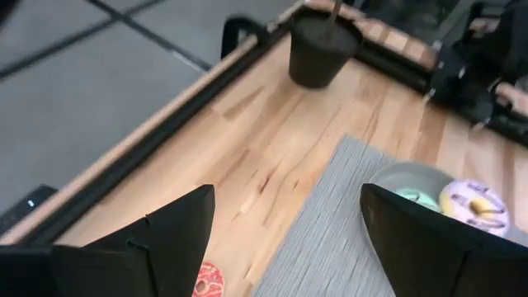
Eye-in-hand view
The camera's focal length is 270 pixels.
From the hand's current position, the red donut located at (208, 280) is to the left.
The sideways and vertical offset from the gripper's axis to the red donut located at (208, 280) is 7.3 cm to the left and 17.3 cm down.
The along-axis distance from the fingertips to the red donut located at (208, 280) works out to 12.4 cm.
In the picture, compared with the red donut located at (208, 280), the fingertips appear higher.
